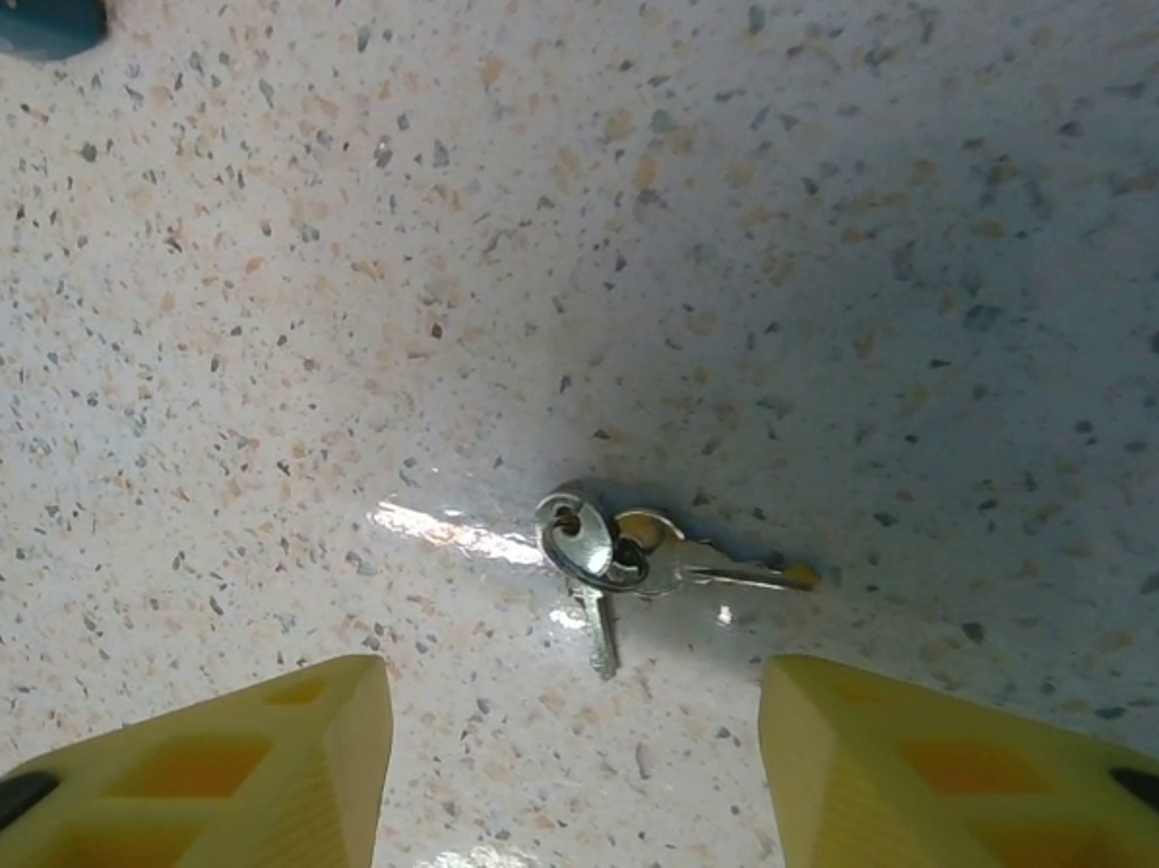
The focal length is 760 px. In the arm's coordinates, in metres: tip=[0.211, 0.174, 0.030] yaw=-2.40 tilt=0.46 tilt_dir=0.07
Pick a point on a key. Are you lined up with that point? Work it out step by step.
Key: at (609, 555)
Where the gripper would land: (627, 617)
Error right in the picture ≈ -0.002 m
Error up in the picture ≈ 0.010 m
Picture right, in the arm's axes = (cos(yaw), sin(yaw)) = (cos(-2.40), sin(-2.40)) = (-0.737, -0.675)
Picture up, in the arm's axes = (-sin(yaw), cos(yaw)) = (0.675, -0.737)
Move = error right · picture right + error up · picture up = -0.002 · (-0.737, -0.675) + 0.010 · (0.675, -0.737) = (0.008, -0.006) m
Goal = tip + move = (0.211, 0.174) + (0.008, -0.006) = (0.219, 0.168) m
Distance to move = √(0.008² + (-0.006)²) = 0.010 m
Lined up (within 0.02 m)? 0.010 < 0.02, so yes
